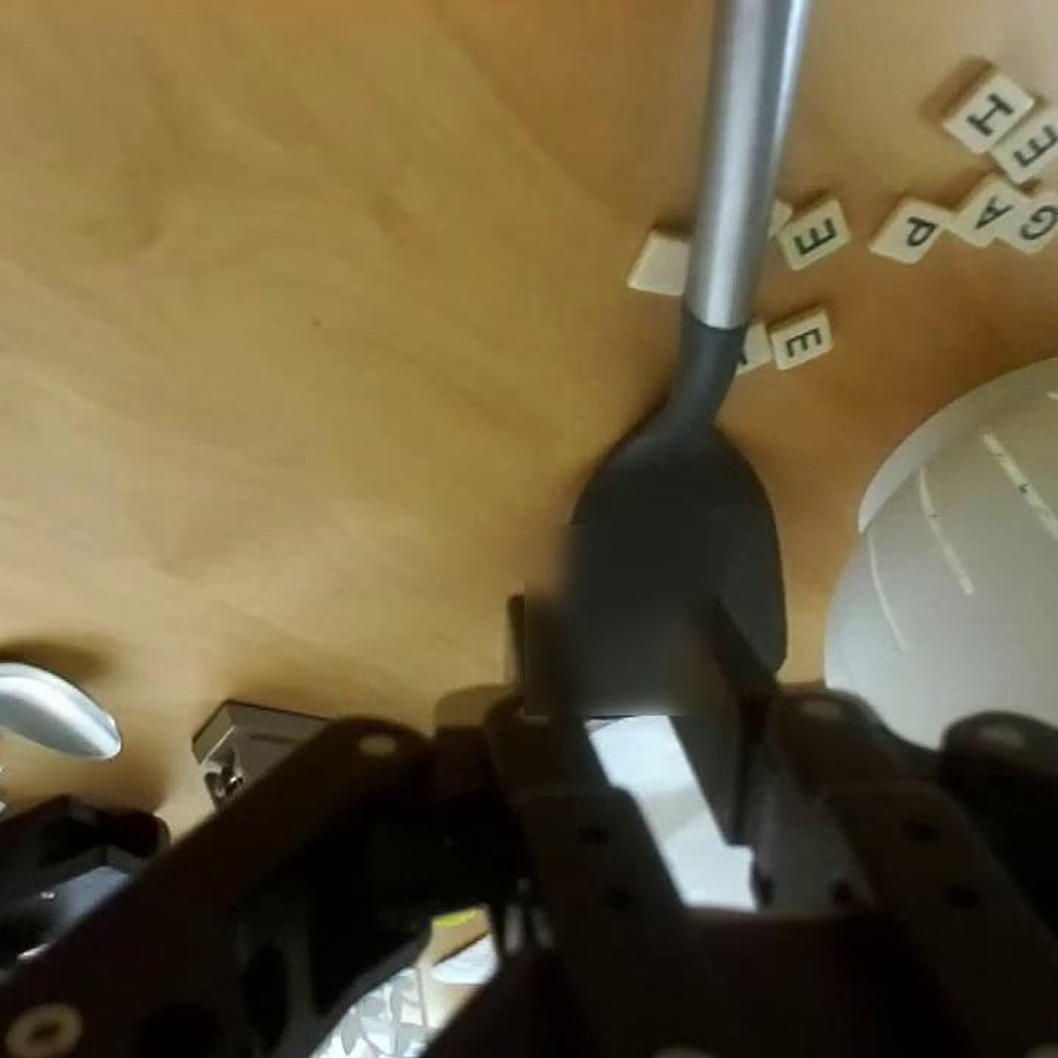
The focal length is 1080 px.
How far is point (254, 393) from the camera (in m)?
0.332
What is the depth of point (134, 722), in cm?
45.9
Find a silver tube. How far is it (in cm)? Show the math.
Position in the image: (747, 181)
Endpoints: (701, 158), (778, 166)
Apparent size = √((778 - 701)² + (166 - 158)²) = 77 px
True size ≈ 2.0 cm
Distance = focal length · true size / apparent size = 1080 · 2.0 / 77 = 28.1 cm
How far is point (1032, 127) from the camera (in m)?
0.304
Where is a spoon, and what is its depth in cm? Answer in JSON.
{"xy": [21, 695], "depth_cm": 41.6}
